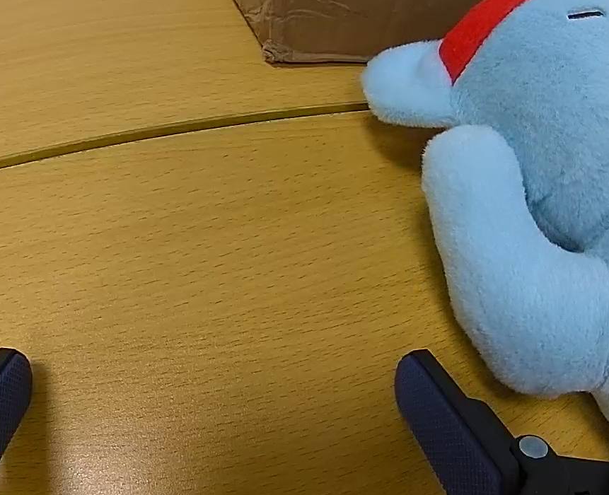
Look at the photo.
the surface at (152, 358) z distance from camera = 117 millimeters
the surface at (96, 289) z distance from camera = 124 millimeters
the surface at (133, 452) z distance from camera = 101 millimeters
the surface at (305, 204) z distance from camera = 157 millimeters
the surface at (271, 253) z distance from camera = 143 millimeters
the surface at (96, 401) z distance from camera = 106 millimeters
